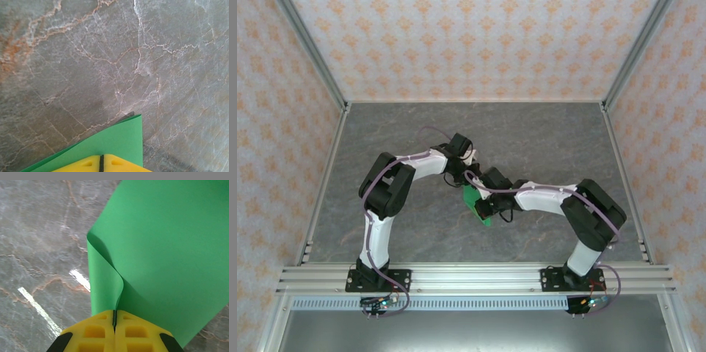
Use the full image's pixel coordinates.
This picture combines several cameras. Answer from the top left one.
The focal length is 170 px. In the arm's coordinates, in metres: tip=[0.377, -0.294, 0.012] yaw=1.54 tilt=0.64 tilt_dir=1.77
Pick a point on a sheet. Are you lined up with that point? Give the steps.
Sheet: at (118, 138)
Spot straight below the gripper: (100, 161)
Error right in the image ≈ 0.011 m
Error up in the image ≈ 0.012 m
Image right, in the arm's axes = (cos(yaw), sin(yaw)) = (cos(1.54), sin(1.54)) = (0.031, 1.000)
Image up, in the arm's axes = (-sin(yaw), cos(yaw)) = (-1.000, 0.031)
Move = error right · image right + error up · image up = 0.011 · (0.031, 1.000) + 0.012 · (-1.000, 0.031) = (-0.012, 0.011) m
New position = tip + move = (0.377, -0.294) + (-0.012, 0.011) = (0.365, -0.283) m
Distance to move = √((-0.012)² + 0.011²) = 0.016 m
Lined up (within 0.02 m)? 0.016 < 0.02, so yes
